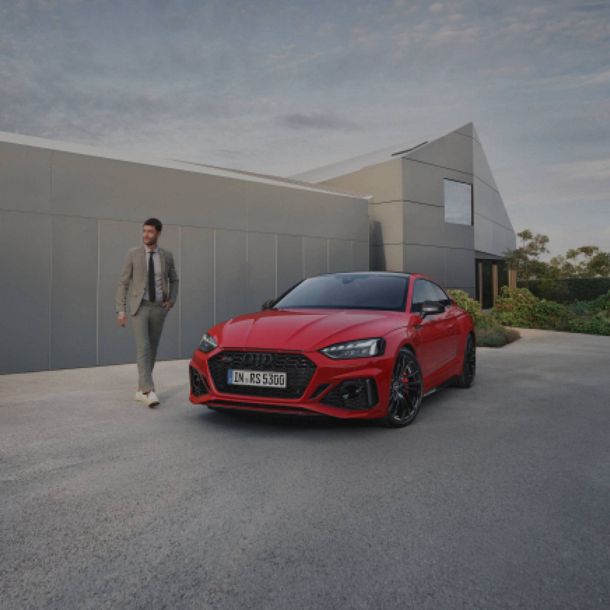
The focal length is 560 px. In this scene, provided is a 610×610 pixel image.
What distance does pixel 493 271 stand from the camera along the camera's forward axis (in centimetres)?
2677

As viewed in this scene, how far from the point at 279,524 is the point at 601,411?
4.47 m

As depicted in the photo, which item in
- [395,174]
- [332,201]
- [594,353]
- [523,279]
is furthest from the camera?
[523,279]

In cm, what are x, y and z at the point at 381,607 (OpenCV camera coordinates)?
(29, 114, 209)

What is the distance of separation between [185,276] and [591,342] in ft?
31.4

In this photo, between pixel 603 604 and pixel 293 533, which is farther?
pixel 293 533

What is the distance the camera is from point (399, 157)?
17.4 metres

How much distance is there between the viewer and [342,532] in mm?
2814

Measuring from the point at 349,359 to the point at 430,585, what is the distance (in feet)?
8.21

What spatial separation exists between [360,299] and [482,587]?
3899 mm

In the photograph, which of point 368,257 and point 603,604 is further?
point 368,257

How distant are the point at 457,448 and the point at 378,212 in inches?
545

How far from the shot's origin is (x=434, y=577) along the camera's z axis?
2334mm

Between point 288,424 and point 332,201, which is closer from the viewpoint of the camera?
point 288,424

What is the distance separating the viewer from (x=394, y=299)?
588cm

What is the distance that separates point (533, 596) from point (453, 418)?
3494mm

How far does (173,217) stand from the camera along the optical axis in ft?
35.7

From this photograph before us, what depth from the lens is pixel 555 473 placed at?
383 cm

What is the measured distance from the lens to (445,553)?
257 centimetres

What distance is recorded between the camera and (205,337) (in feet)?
17.9

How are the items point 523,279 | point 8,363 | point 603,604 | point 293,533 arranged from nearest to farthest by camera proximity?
point 603,604 → point 293,533 → point 8,363 → point 523,279

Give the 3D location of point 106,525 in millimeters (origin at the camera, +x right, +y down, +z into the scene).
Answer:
(-1034, 1150, 2900)

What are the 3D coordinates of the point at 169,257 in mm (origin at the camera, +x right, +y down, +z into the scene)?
(-1581, -553, 6480)
